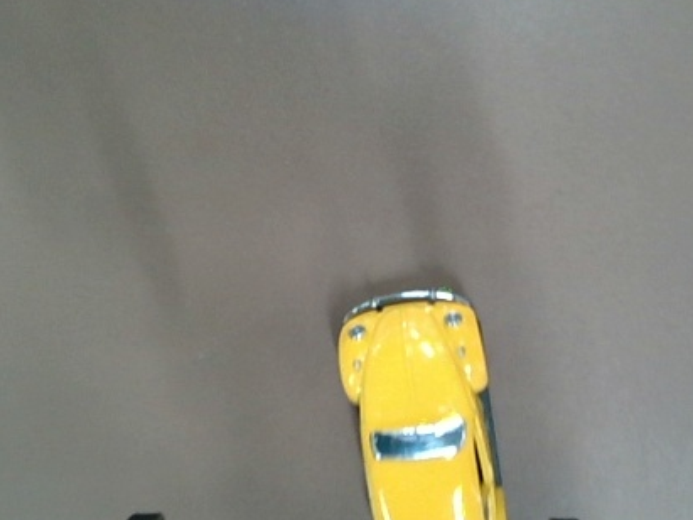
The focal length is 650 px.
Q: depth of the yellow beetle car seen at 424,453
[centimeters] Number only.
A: 19.6
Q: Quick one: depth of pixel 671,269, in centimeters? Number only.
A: 20.4
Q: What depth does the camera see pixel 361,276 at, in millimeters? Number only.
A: 221
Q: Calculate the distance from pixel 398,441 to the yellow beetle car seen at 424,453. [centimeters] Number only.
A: 0.9
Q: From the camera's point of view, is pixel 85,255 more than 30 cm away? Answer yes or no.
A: no
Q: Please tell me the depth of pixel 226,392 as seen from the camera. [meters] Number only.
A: 0.236
